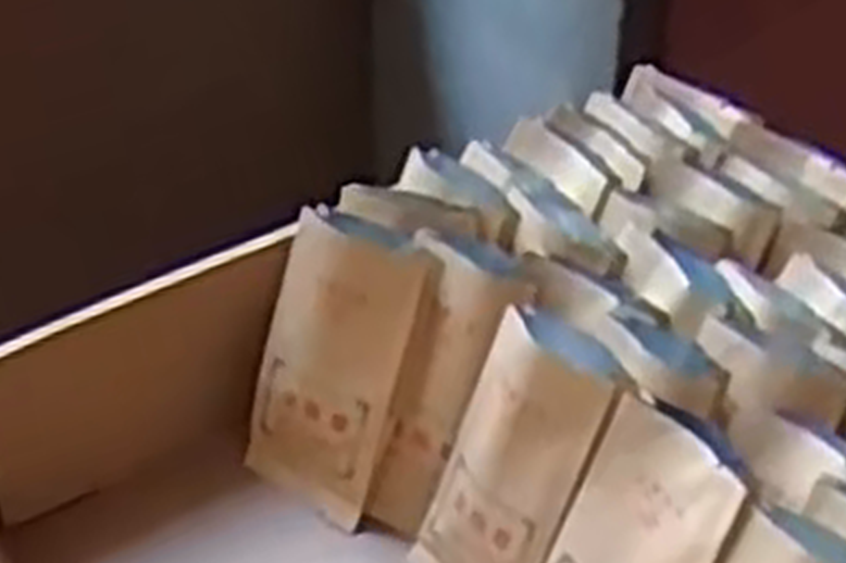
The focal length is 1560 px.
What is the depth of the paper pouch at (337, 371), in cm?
55.9
